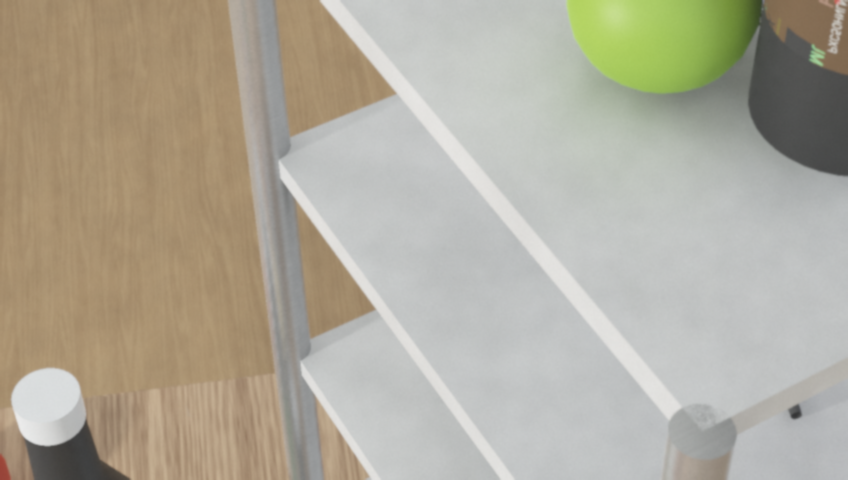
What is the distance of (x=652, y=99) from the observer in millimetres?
552

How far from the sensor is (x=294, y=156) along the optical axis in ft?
2.38

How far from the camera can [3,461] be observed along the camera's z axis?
1.08 meters

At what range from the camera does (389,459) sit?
786 millimetres

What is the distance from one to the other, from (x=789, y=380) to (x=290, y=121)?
1.94 metres

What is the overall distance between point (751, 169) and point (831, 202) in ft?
0.09

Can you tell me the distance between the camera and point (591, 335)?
0.66m

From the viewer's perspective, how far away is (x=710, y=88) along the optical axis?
1.821 feet

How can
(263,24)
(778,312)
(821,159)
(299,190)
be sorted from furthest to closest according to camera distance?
1. (299,190)
2. (263,24)
3. (821,159)
4. (778,312)

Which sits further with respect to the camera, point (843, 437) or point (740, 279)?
point (843, 437)

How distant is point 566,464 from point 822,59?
189mm

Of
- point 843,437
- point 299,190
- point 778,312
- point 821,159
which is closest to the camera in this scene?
point 778,312

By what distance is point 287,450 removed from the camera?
881 mm

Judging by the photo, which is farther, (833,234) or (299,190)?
(299,190)

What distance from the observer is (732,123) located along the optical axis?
1.786 feet

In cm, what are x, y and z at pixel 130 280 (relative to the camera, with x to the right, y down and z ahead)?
(-36.6, 5.0, 220.5)

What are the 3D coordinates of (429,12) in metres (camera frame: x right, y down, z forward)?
(0.002, -0.075, 0.581)

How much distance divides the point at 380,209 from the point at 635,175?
0.632 ft

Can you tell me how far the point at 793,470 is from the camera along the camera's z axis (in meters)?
0.62

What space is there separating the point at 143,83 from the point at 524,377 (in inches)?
73.48

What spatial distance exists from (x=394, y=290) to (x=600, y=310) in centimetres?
19.1

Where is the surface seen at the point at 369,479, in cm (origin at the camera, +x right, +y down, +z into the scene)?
(-2.9, 12.7, 93.9)
